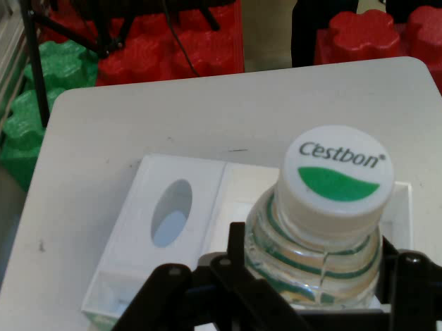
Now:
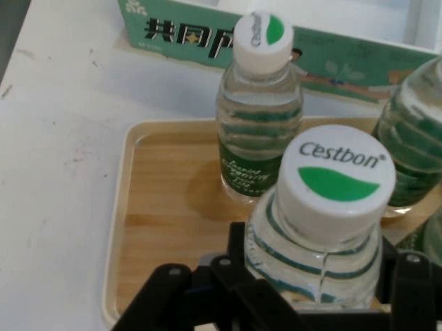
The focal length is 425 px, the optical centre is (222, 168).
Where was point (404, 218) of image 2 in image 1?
out of view
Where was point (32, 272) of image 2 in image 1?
out of view
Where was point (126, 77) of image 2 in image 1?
out of view
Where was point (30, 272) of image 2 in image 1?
out of view
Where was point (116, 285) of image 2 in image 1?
out of view
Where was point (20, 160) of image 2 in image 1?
out of view
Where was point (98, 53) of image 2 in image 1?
out of view
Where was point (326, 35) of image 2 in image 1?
out of view
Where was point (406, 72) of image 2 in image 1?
out of view
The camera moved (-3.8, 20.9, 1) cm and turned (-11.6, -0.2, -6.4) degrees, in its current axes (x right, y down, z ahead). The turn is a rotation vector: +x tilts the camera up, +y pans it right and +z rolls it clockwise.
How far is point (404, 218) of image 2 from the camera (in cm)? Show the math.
Match in image 1: out of view, so can't triangulate
Depth by eye ≈ 37.4 cm
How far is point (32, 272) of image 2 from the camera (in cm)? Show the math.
Match in image 1: out of view, so can't triangulate
Depth by eye ≈ 37.2 cm
